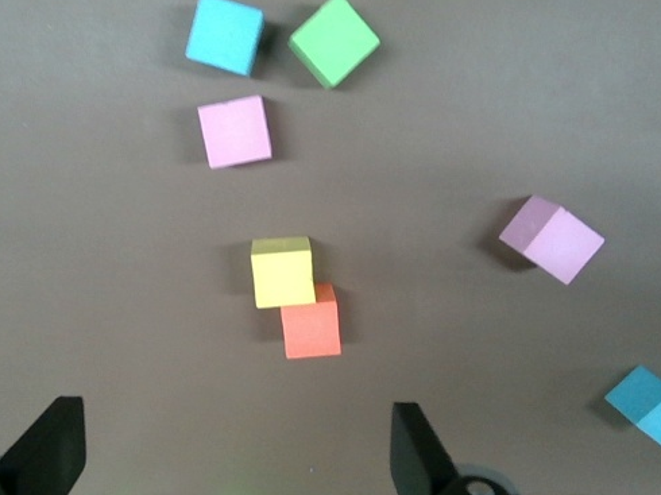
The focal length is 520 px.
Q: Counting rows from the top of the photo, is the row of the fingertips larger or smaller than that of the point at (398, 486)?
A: smaller
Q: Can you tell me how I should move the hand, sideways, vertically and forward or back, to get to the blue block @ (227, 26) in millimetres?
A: 31 millimeters left, 224 millimeters up, 342 millimeters forward
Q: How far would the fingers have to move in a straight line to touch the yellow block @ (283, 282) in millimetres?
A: 384 millimeters
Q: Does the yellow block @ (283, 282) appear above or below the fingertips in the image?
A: above
